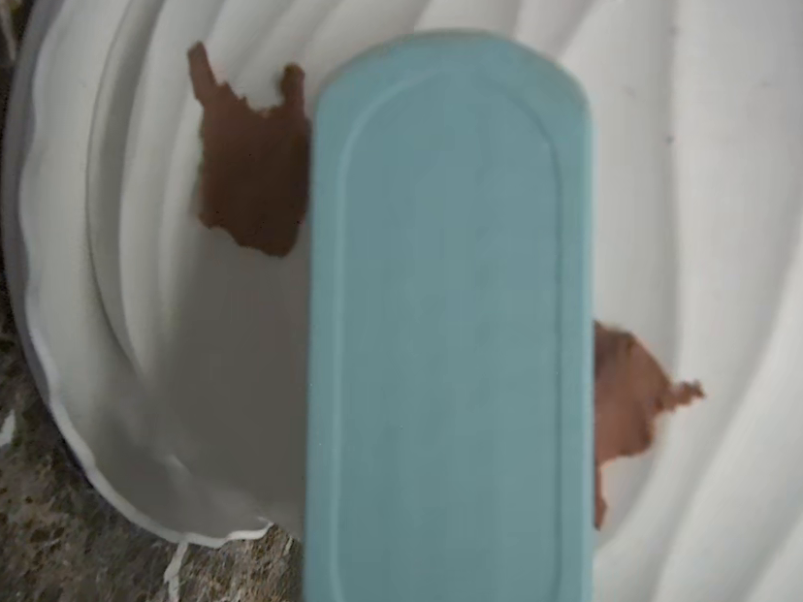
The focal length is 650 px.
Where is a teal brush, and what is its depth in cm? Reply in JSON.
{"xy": [499, 323], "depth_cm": 7.5}
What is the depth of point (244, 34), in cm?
11.5
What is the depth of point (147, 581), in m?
0.217
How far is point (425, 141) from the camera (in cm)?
7.7
